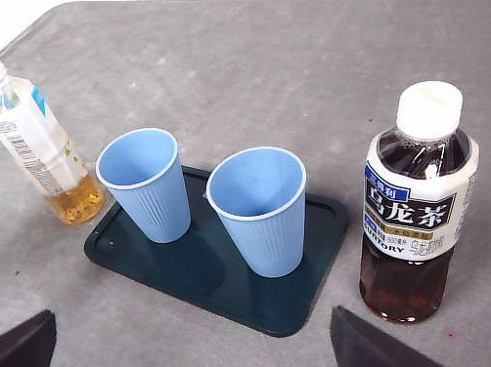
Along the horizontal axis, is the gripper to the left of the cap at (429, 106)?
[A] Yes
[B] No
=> [A]
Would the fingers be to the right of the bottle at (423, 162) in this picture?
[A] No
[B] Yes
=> [A]
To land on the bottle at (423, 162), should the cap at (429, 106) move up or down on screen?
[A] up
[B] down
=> [B]
